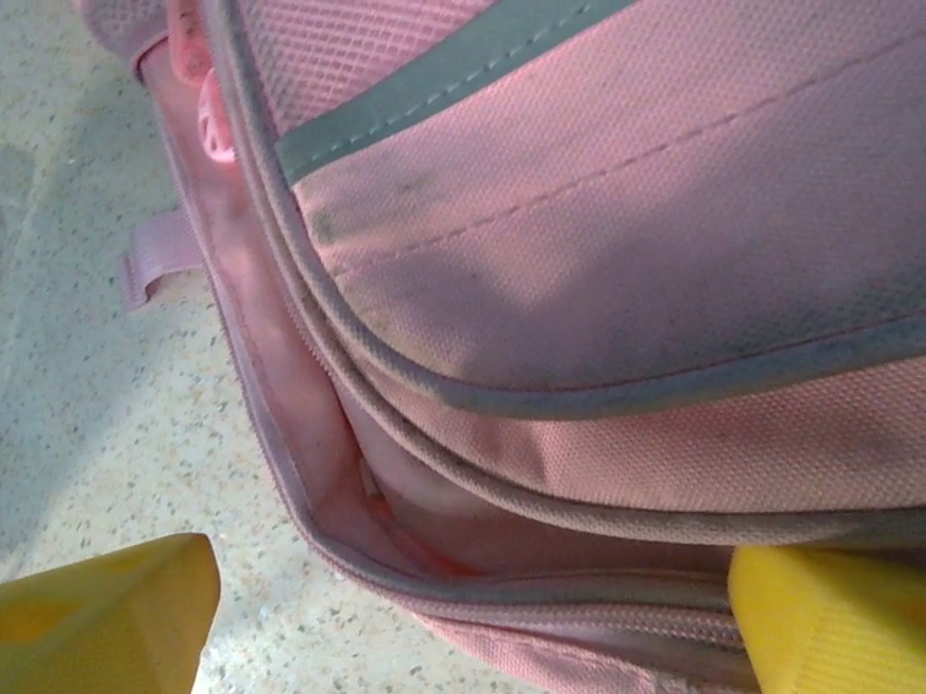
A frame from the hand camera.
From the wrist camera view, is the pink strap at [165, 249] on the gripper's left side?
Yes.
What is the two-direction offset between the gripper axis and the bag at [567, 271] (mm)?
Right by 14 millimetres, up by 45 millimetres.
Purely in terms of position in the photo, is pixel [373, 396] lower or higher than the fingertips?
Higher.
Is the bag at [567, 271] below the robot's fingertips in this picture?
No.
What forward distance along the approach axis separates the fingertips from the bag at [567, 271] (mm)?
15 millimetres.
